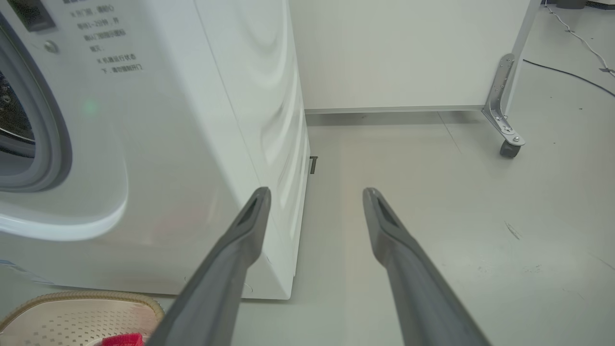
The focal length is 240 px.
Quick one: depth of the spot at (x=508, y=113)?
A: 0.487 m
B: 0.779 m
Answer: B: 0.779 m
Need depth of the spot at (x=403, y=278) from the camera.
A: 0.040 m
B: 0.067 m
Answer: B: 0.067 m
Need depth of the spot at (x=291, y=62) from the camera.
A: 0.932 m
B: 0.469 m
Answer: B: 0.469 m
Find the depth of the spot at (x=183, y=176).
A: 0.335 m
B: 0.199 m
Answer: B: 0.199 m
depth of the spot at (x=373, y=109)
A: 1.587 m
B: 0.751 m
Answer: B: 0.751 m
